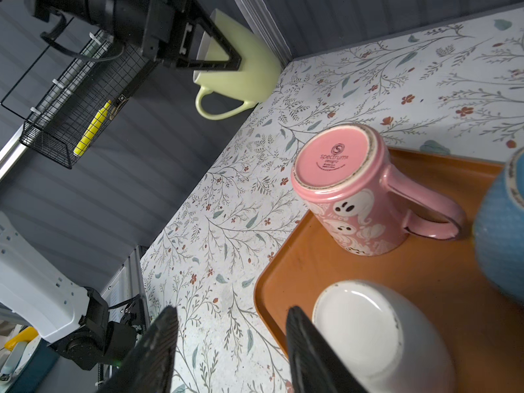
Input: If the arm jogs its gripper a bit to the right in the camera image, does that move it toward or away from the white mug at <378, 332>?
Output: Toward
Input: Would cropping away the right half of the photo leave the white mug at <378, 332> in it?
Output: No
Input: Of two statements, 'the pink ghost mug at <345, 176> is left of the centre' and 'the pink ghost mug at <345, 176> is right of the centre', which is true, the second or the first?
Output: The second
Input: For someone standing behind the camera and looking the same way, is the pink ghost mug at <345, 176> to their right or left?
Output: Right
